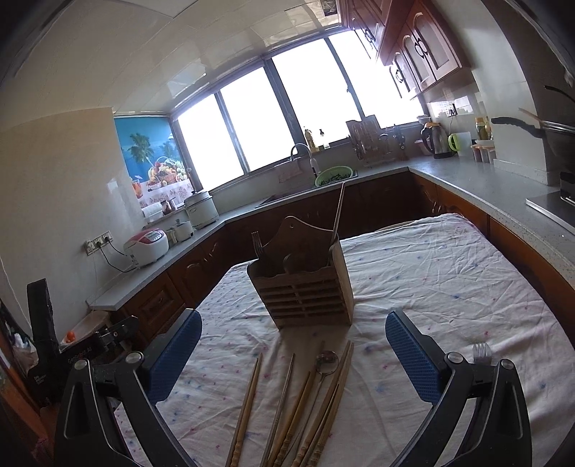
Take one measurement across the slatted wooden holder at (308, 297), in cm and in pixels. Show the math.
Actual size: about 19.1 cm
Edge pixels: (284, 219), (310, 325)
Size in pixels = sqrt((310 - 284)^2 + (325 - 219)^2) = 109 px
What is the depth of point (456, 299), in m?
0.284
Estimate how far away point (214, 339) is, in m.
0.432
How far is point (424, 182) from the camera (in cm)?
99.2
